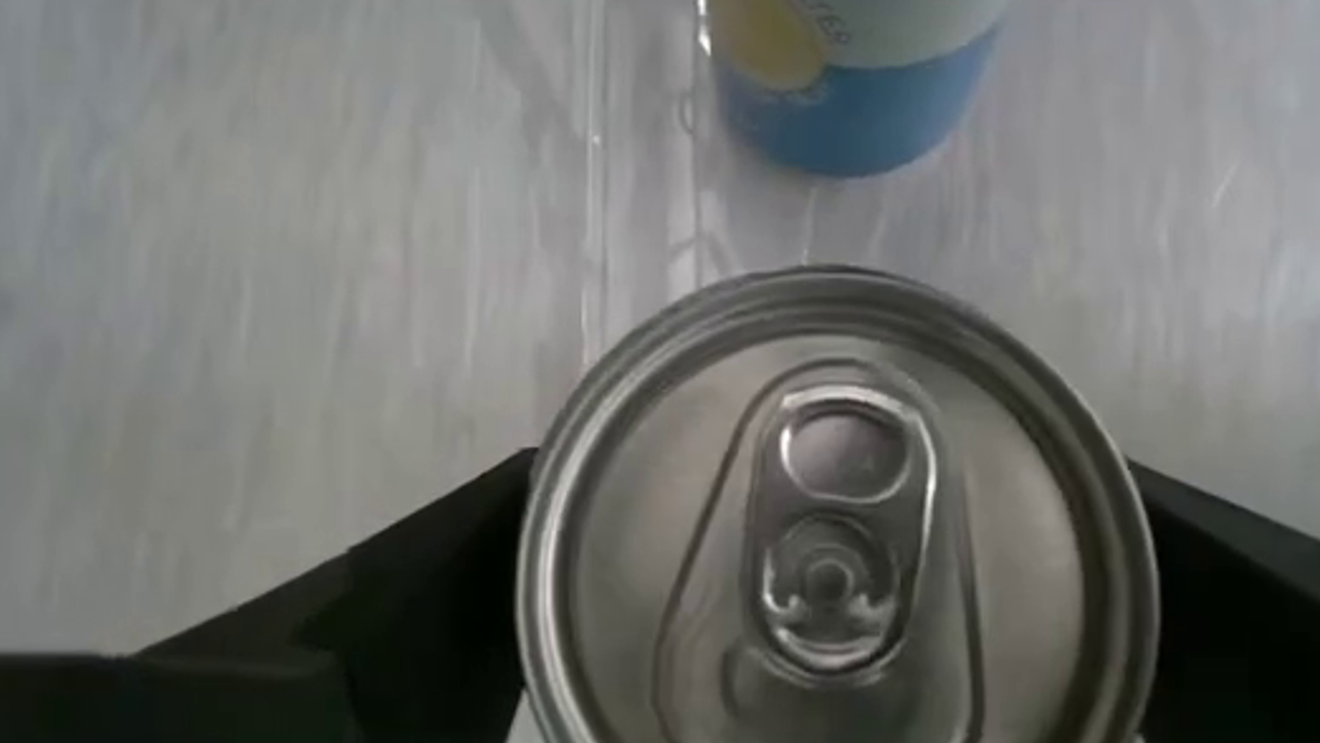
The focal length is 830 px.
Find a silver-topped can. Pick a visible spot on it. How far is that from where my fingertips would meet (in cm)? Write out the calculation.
Where the fingertips would meet: pixel (820, 482), depth ≈ 10.9 cm
Silver-topped can: pixel (838, 564), depth ≈ 7.7 cm
Ahead = object depth − fingertip depth = 7.7 − 10.9 = -3.2 cm
Right of the fingertips ≈ -0.1 cm
Down from the fingertips ≈ 0.2 cm
Total distance = √(ahead² + right² + down²) = √((-3.2)² + (-0.1)² + 0.2²) = 3.2 cm
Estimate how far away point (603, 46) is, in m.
0.223
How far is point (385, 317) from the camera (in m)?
0.209
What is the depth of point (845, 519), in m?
0.077
